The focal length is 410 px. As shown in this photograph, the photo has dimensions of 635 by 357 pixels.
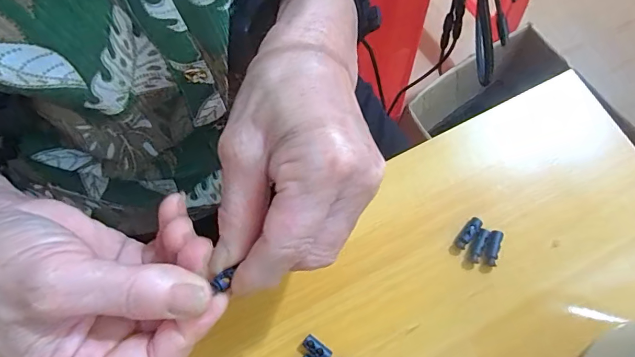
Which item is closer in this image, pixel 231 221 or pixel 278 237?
pixel 278 237

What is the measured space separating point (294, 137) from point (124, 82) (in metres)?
0.132

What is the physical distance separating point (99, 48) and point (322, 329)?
0.197 metres

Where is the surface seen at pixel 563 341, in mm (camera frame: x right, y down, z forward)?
(157, 104, 253)

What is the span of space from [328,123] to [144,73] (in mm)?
144

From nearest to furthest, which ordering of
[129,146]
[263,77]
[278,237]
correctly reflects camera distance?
[278,237] → [263,77] → [129,146]

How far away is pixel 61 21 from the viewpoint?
19.0 cm

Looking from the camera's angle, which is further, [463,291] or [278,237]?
[463,291]

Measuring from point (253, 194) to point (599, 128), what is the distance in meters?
0.260

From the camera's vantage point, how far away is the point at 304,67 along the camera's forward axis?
0.182 meters

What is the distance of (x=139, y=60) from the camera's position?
0.240 m

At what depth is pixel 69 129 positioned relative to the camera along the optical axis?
0.857 feet

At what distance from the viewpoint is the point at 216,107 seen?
0.887ft

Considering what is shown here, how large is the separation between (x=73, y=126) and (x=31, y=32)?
85 millimetres

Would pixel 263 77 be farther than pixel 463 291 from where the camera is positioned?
No

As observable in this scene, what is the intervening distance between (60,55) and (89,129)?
0.246 feet

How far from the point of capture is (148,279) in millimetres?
173

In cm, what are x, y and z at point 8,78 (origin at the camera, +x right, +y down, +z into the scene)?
(-13.5, -4.4, 19.0)

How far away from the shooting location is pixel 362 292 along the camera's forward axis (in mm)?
262

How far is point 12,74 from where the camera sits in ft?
0.625

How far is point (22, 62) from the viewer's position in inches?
7.47

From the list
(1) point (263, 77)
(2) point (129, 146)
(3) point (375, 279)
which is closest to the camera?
(1) point (263, 77)

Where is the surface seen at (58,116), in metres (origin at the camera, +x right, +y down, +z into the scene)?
(-0.149, -0.036, 0.249)
